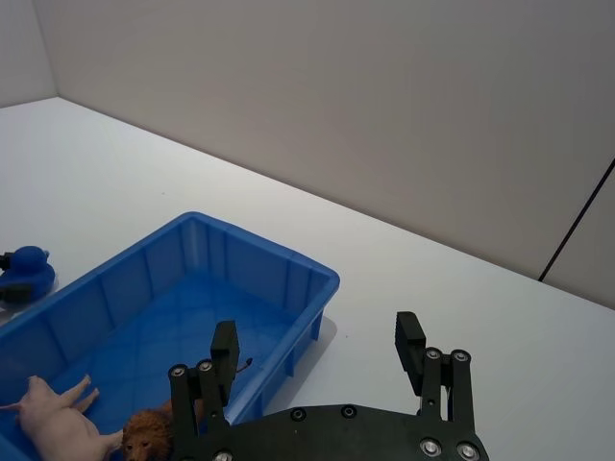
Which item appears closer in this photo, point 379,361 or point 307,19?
point 379,361

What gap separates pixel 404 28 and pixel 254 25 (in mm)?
207

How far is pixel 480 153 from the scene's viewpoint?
0.44 m

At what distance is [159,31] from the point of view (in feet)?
1.94

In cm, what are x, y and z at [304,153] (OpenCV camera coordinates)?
(-0.3, -11.6, 56.6)

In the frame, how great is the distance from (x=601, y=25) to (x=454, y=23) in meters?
0.13

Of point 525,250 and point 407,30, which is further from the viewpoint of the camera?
point 525,250

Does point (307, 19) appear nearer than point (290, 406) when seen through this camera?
No

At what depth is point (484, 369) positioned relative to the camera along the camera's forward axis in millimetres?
356

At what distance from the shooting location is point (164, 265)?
376mm

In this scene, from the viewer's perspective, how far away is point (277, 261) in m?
0.36

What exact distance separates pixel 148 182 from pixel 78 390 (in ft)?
1.15

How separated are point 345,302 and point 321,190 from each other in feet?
0.73

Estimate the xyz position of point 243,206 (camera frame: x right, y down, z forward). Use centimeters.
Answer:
(-8.8, -3.4, 53.7)

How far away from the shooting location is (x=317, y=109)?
521 mm

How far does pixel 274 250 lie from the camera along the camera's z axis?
1.173 ft

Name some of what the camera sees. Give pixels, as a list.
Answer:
- brown doll (149, 438)

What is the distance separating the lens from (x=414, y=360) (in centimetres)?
15.0
